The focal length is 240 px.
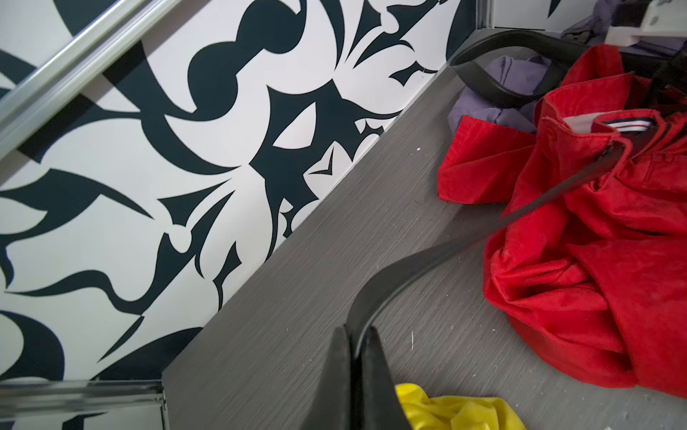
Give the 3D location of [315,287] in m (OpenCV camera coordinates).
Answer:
(-0.066, 0.147, 0.471)

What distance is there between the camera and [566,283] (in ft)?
0.885

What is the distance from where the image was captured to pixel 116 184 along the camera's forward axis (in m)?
0.349

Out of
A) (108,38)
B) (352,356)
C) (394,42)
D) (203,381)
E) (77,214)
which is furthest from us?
(394,42)

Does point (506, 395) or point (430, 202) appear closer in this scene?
point (506, 395)

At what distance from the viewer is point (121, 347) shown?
459 millimetres

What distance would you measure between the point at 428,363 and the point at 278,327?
277mm

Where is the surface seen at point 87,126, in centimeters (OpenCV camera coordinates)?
(-33.3, -9.6, 30.5)

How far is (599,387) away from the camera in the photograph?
0.269 meters

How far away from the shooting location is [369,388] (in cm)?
6.4

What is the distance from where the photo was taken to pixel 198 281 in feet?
1.636

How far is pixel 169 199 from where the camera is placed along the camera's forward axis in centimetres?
40.2

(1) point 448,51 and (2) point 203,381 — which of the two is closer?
(2) point 203,381

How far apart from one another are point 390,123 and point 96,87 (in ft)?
1.827

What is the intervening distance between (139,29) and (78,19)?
53 millimetres

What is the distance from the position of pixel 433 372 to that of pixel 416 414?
0.079m

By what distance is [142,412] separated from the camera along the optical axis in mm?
485
